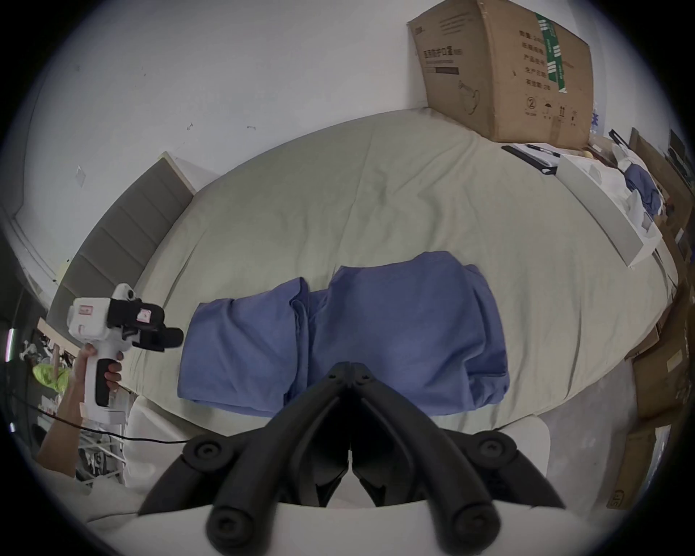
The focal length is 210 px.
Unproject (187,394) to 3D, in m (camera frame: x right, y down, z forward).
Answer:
(-0.226, 0.164, 0.202)

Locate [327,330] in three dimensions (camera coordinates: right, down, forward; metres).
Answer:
(-0.022, 0.059, 0.225)

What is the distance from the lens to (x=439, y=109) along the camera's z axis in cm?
67.2

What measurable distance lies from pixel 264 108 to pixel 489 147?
1.029m

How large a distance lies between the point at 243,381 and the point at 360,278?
0.201 metres

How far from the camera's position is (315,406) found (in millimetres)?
65

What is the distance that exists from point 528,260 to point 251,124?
1.264 meters

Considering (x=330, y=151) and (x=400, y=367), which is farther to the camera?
(x=330, y=151)

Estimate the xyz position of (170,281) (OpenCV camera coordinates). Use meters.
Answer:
(-0.520, 0.008, 0.460)

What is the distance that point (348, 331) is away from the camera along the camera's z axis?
21.6 cm

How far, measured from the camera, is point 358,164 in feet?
1.557

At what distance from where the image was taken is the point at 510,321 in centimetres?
18.1

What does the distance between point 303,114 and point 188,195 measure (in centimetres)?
87.8

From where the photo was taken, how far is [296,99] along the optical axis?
750mm

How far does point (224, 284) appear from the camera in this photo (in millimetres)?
355

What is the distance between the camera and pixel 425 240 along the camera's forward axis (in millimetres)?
277

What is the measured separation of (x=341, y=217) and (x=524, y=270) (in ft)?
0.995

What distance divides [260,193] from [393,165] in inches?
15.44

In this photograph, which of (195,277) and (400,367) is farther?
(195,277)

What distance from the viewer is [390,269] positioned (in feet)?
0.828

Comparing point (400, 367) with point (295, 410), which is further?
point (400, 367)

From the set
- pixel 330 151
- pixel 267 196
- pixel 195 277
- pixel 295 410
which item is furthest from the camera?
pixel 330 151

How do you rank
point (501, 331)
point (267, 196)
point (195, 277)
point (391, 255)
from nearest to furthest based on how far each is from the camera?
1. point (501, 331)
2. point (391, 255)
3. point (195, 277)
4. point (267, 196)
